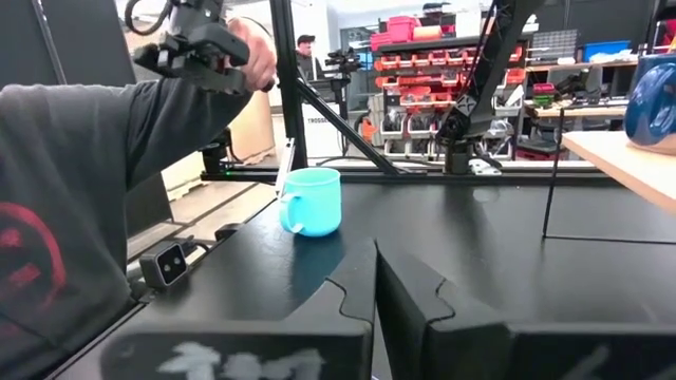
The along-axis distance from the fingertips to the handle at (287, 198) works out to 36.8 cm.
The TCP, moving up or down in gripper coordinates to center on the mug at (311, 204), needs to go 13.8 cm down.
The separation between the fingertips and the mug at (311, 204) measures 40.0 cm.
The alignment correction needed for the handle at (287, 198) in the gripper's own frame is 8.7 cm left and 12.8 cm down.
